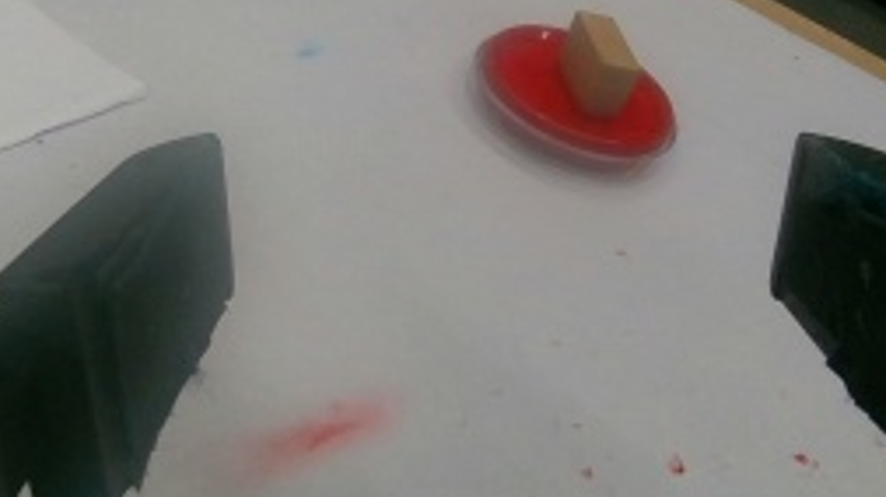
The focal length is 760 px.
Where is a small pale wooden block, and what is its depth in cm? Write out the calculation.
Position in the image: (597, 61)
Opposite edges: (569, 77), (628, 48)
Apparent size = √((628 − 569)² + (77 − 48)²) = 66 px
True size ≈ 2.3 cm
Distance = focal length × true size / apparent size = 760 × 2.3 / 66 = 26.5 cm
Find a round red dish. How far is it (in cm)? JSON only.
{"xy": [523, 82], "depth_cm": 27.4}
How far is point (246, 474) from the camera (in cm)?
15.4
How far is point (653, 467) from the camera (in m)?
0.18
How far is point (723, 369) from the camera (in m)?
0.22
